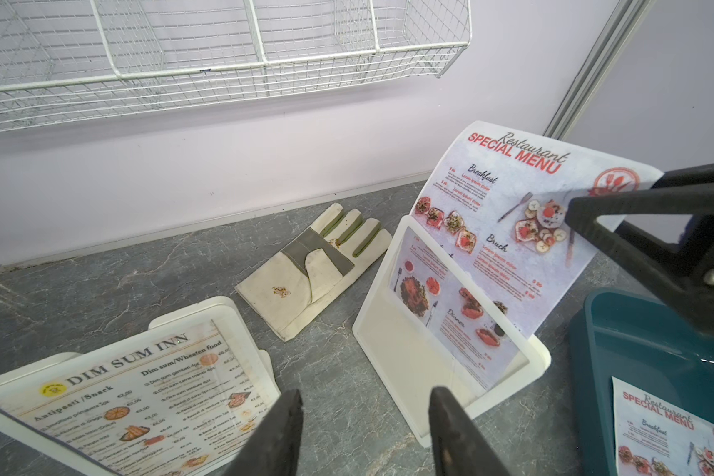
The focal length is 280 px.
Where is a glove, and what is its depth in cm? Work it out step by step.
Position in the image: (315, 267)
Endpoints: (260, 315), (364, 220)
Span in pixels = √((364 - 260)² + (315 - 220)²) = 141 px
Actual span ≈ 24.6 cm
Depth = focal length × actual span / span in pixels = 280 × 24.6 / 141 = 48.9 cm
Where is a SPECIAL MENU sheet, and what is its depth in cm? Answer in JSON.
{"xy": [501, 217], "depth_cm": 20.8}
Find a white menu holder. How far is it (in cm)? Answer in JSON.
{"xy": [406, 346], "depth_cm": 31.4}
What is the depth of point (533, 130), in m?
0.70
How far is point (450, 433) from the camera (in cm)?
7.5
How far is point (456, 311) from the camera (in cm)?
24.3
